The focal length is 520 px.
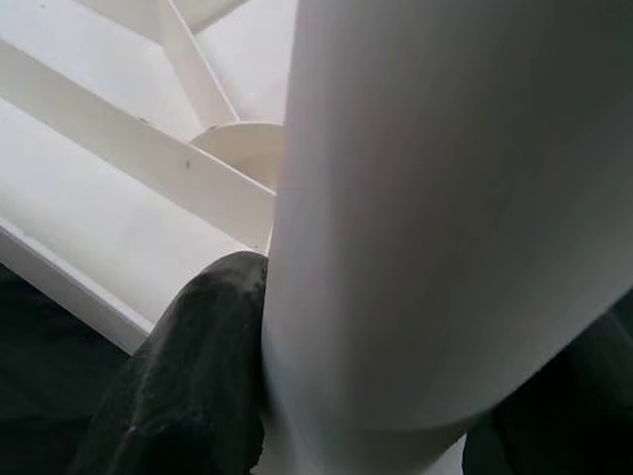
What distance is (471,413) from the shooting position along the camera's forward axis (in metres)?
0.07

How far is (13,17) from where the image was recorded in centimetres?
23.1

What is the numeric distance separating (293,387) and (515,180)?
0.04m

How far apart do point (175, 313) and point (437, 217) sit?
0.04 meters

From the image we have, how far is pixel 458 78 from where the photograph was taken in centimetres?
4.3

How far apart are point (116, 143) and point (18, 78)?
0.169ft

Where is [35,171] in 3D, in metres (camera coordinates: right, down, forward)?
(-0.103, -0.024, 0.189)

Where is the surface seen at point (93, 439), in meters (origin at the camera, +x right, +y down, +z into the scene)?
(-0.025, 0.022, 0.058)

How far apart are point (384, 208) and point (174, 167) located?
138mm

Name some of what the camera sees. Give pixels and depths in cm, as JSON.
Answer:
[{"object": "leg", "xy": [490, 165], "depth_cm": 4.7}]

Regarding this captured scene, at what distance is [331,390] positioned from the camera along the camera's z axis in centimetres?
6.1

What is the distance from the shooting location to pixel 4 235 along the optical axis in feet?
0.50

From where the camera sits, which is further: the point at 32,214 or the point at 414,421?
the point at 32,214

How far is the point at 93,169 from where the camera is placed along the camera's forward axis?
19.1 centimetres

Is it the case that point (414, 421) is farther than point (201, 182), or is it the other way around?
point (201, 182)

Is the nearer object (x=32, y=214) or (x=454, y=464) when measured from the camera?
(x=454, y=464)

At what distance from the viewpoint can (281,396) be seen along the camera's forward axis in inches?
2.65

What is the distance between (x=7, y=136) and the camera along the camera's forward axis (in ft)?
0.64
